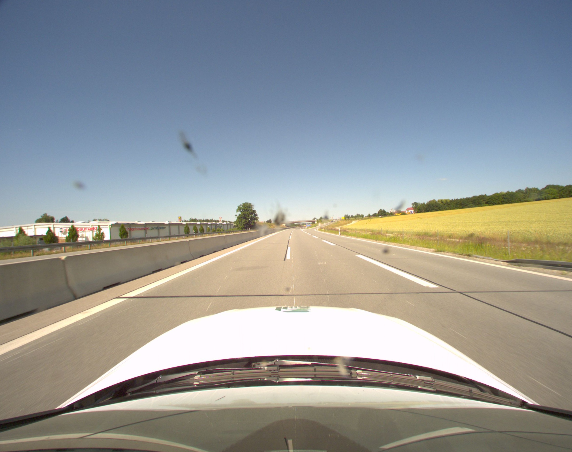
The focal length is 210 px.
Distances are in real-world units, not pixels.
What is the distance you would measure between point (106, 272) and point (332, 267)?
701 cm

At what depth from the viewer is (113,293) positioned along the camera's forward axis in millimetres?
5153

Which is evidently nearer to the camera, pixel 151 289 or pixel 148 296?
pixel 148 296

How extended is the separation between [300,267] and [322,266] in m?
0.79

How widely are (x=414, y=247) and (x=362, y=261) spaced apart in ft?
22.9

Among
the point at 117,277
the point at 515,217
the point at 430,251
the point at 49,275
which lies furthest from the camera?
the point at 515,217

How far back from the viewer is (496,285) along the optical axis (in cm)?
520

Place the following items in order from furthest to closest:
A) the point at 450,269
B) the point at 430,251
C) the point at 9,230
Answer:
the point at 9,230
the point at 430,251
the point at 450,269

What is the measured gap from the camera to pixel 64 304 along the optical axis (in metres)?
4.61

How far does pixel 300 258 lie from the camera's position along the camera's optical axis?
33.2ft

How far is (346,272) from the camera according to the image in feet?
22.9

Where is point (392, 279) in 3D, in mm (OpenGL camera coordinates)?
(2852, -1514, -5971)

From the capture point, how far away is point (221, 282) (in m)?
5.96

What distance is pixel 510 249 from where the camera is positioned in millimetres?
10624

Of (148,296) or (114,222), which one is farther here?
(114,222)

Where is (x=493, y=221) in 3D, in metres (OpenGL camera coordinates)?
(41.31, 0.58, -43.45)

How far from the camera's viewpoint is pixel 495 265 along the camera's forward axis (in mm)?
7659

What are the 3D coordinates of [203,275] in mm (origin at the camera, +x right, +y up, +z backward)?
(-2845, -1636, -7044)

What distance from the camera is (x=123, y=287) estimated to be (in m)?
5.87

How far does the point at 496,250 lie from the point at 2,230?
127889 millimetres

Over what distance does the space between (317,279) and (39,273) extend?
20.5 ft

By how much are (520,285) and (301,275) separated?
5.43 metres

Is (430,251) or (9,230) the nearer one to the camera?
(430,251)
